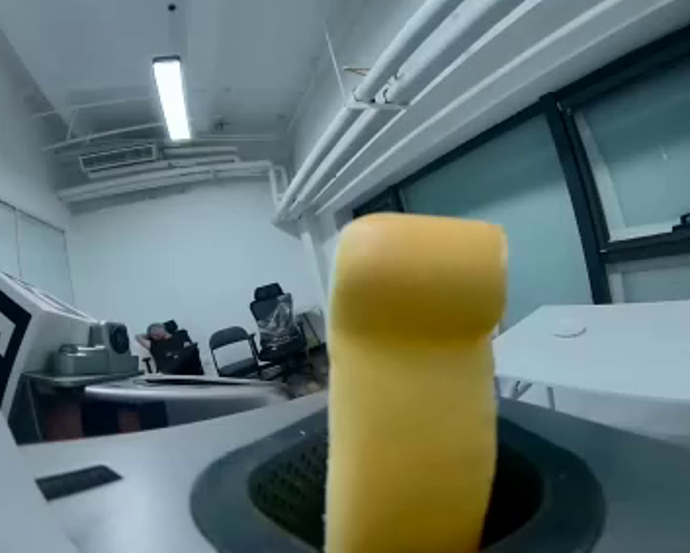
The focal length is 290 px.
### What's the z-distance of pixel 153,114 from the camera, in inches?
Roughly 111.3 inches.

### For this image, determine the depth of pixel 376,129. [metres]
Depth: 1.835 metres.

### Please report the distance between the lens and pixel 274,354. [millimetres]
3413 millimetres or so.

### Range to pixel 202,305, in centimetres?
I'd say 391.7 centimetres.

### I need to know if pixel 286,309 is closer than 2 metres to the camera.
nope

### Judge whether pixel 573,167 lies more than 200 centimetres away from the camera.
nope

